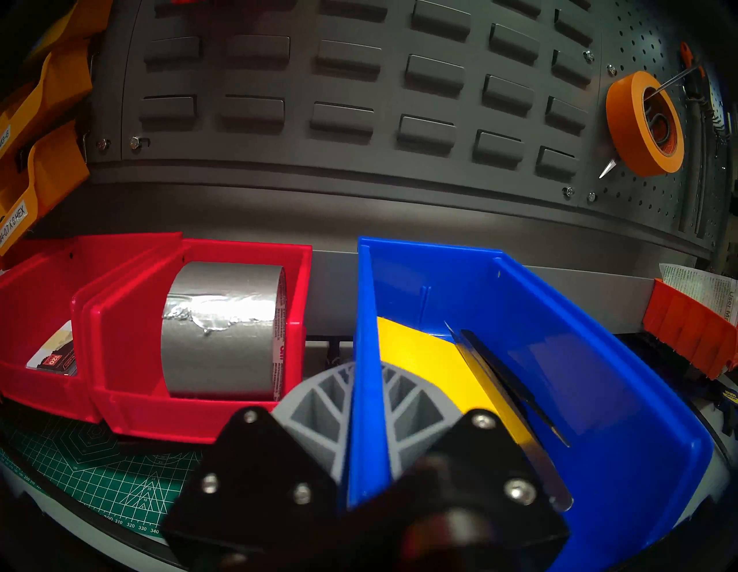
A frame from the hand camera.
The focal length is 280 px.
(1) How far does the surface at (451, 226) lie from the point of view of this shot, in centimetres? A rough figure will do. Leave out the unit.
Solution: 33
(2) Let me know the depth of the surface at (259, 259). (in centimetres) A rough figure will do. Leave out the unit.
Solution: 22
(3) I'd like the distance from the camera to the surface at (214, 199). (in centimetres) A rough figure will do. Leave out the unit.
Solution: 29
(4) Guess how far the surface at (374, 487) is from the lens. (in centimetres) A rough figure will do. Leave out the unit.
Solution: 6
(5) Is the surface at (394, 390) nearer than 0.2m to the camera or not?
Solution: Yes.
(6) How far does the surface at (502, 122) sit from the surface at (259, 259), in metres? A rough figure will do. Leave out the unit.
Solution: 0.25
